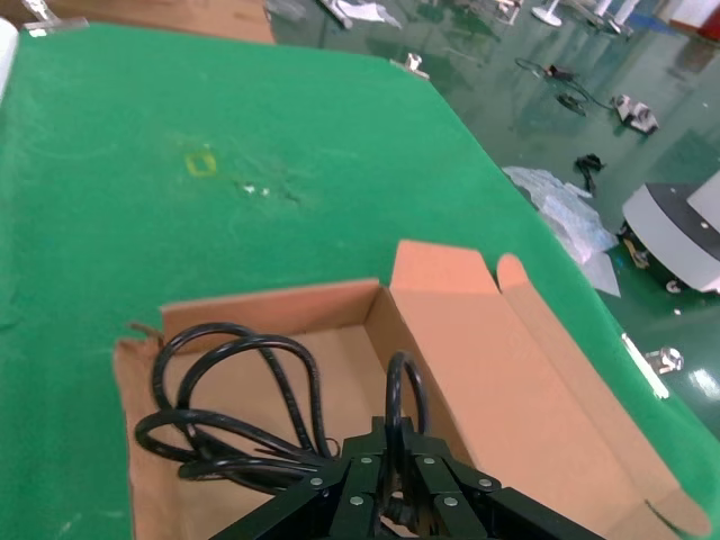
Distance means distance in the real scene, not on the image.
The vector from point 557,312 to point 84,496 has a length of 0.465 m.
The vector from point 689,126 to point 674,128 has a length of 0.296 m.
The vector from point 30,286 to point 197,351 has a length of 0.136 m.
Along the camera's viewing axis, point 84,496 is 0.262 m out.
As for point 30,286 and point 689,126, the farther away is point 689,126.
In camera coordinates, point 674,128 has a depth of 3.529 m.
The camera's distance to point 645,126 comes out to 3.239 m.
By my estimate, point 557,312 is 0.500 m from the camera.
